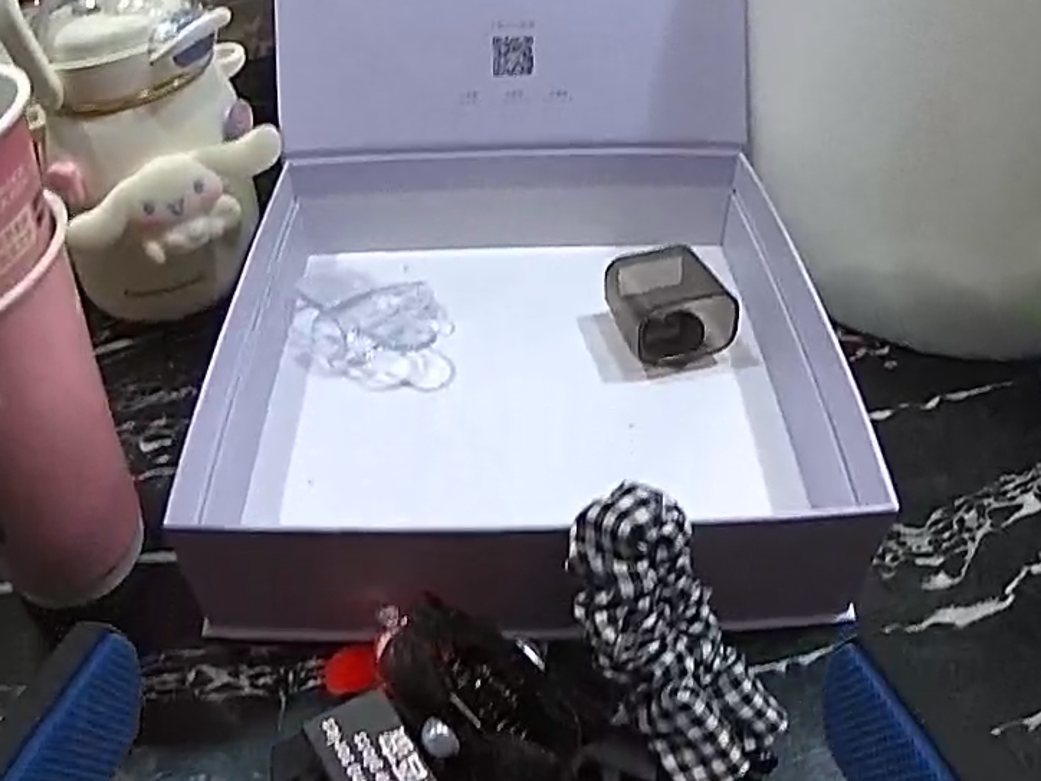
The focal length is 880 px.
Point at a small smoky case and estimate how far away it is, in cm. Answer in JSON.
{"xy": [669, 304], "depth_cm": 35.0}
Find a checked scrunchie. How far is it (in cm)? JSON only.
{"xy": [659, 635], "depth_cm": 22.4}
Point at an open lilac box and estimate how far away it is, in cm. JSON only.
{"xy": [522, 563], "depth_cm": 25.5}
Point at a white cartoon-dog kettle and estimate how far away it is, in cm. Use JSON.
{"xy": [134, 131], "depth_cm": 33.5}
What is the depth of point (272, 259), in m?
0.378
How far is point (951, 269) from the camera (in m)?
0.351
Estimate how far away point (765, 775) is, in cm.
23.6
